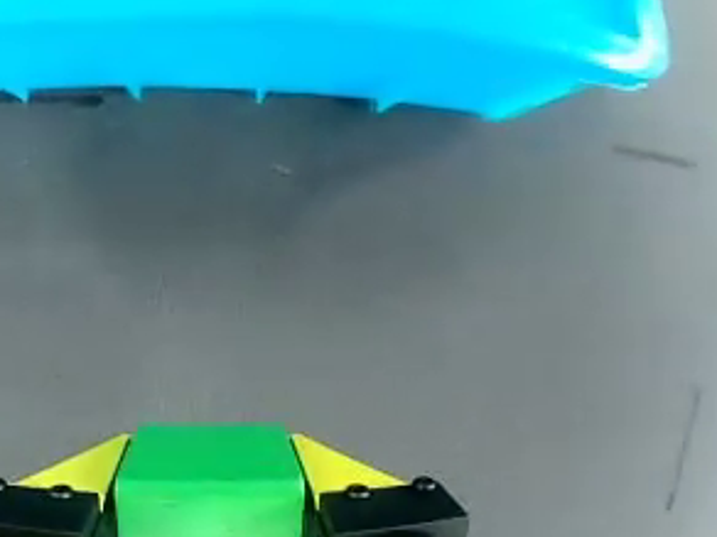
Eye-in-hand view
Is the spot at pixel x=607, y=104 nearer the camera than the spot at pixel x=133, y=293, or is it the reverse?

The spot at pixel x=133, y=293 is nearer.

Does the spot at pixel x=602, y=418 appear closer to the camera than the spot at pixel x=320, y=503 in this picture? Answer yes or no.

No

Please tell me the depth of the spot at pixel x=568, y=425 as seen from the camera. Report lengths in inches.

Depth: 6.7 in.

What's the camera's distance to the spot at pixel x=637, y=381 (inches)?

Depth: 7.0 in.

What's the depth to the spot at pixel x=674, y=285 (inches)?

Around 7.1 in.

